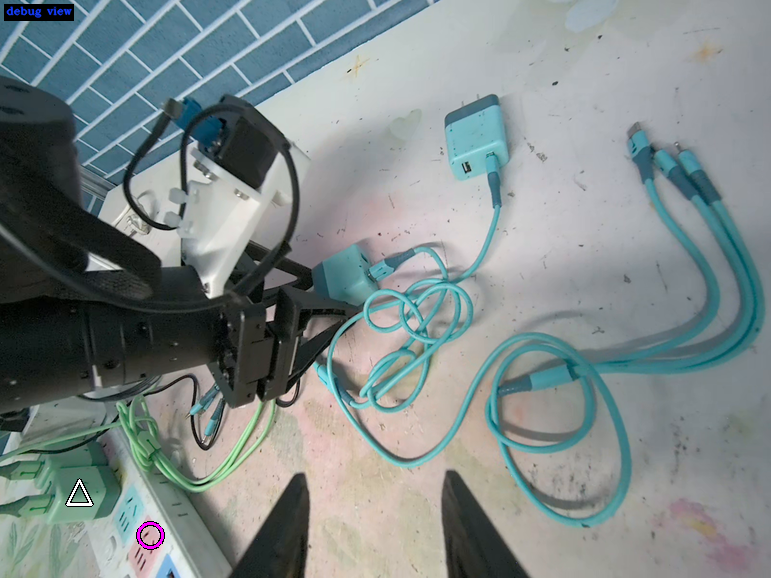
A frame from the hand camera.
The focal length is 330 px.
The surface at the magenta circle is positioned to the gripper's left.
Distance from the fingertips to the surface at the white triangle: 33 cm.
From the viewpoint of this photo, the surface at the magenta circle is 27 cm away.
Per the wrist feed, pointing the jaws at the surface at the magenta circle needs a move down.
